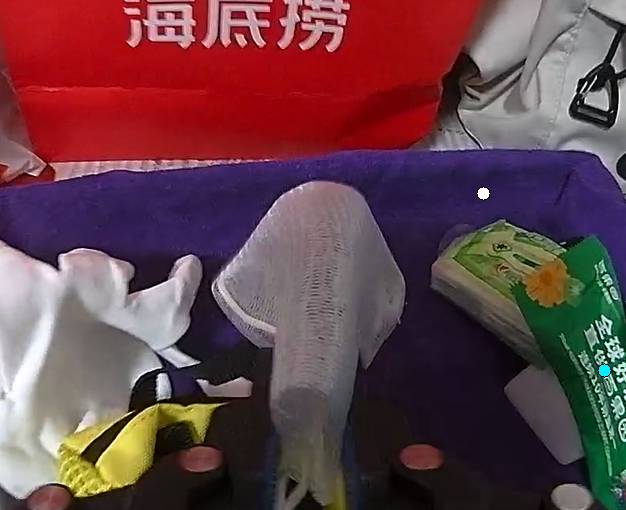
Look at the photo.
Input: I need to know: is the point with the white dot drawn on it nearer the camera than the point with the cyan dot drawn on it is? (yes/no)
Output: No.
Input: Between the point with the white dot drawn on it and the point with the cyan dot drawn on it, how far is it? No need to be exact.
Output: 12 centimetres.
